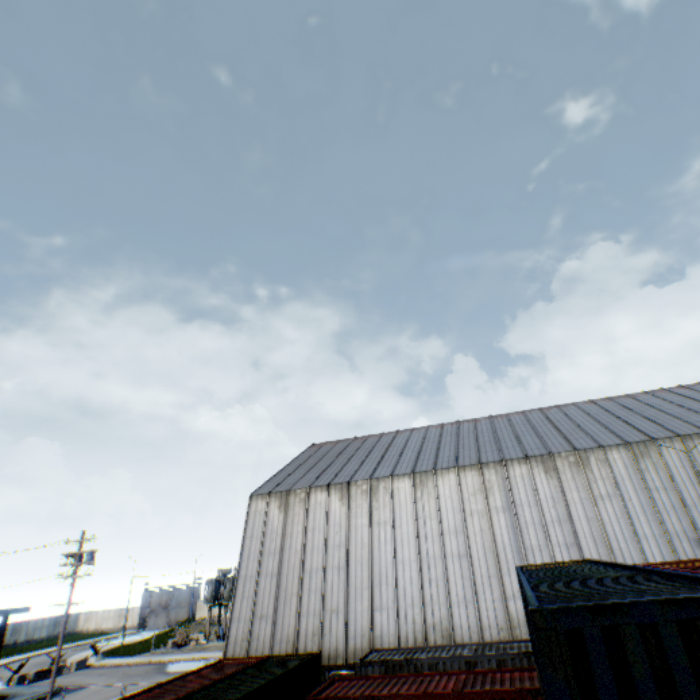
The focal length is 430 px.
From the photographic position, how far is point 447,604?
75.9ft

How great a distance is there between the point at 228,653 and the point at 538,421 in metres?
25.9

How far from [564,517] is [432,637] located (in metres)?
9.49

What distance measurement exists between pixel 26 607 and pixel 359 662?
31105 mm

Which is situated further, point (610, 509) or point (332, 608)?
point (332, 608)

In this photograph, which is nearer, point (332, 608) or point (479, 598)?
point (479, 598)

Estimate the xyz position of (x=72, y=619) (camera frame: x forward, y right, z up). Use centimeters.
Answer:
(7991, -4738, -4651)

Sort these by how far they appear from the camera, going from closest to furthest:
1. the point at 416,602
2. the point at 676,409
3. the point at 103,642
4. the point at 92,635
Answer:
the point at 416,602
the point at 676,409
the point at 103,642
the point at 92,635

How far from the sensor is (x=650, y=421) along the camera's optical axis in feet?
89.9

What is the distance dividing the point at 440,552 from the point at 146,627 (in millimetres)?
73980

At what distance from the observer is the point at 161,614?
252 ft

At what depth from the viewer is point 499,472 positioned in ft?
85.8

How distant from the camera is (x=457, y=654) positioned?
1739 cm

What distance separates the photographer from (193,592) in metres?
72.6

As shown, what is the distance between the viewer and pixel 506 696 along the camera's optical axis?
12.5 meters

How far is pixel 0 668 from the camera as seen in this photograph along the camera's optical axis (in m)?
52.4

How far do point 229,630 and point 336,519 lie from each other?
839 centimetres

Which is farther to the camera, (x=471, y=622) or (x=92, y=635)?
(x=92, y=635)

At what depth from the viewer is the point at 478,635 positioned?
2187 centimetres

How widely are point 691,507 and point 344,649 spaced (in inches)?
778

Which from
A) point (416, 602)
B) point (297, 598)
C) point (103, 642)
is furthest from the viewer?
point (103, 642)

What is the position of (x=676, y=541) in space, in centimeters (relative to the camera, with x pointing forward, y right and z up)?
(2112, 1669, -981)

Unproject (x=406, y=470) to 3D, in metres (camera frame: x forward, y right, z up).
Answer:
(28.91, 3.90, -8.06)
